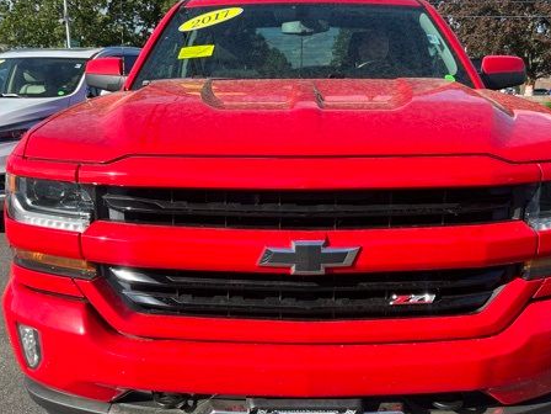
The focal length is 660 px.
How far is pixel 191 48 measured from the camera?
3719 mm

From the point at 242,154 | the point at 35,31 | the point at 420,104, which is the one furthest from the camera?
the point at 35,31

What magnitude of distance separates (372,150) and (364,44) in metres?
1.74

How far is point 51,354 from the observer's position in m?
2.15

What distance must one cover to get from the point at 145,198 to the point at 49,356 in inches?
24.0

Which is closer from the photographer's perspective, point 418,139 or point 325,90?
point 418,139

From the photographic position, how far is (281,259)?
201 cm

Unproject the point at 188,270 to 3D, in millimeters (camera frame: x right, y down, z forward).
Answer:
(-272, 200, 2086)

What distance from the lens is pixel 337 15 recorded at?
381 cm

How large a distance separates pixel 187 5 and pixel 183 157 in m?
2.35

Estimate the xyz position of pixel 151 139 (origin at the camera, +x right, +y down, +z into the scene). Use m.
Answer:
(-0.39, -0.21, 2.12)

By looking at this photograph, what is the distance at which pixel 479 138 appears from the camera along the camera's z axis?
2.12 m

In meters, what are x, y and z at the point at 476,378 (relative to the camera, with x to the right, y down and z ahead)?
(0.63, 0.53, 2.02)

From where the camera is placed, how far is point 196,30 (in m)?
3.81

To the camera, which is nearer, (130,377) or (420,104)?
(130,377)

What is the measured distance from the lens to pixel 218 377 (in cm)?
202

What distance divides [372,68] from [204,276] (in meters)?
1.84

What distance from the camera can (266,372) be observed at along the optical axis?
2.01 metres

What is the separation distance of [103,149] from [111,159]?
6 cm

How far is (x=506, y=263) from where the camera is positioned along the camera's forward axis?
2068 millimetres

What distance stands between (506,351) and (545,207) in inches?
19.1

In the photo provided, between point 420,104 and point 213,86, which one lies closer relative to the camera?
point 420,104

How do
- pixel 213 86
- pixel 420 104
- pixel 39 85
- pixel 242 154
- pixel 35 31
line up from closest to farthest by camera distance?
pixel 242 154 < pixel 420 104 < pixel 213 86 < pixel 39 85 < pixel 35 31
